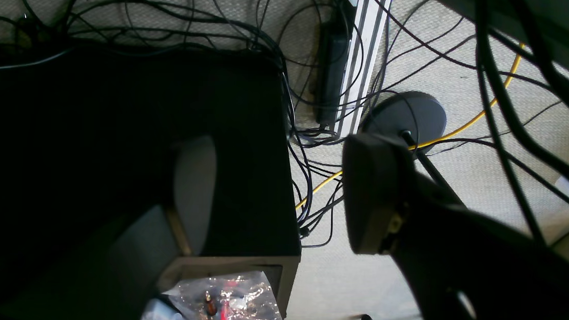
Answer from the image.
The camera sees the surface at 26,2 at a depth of 54 cm.
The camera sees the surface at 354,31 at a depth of 57 cm.
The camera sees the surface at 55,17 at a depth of 56 cm.
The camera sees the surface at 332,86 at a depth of 62 cm.
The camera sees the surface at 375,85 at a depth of 66 cm.
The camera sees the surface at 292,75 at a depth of 64 cm.
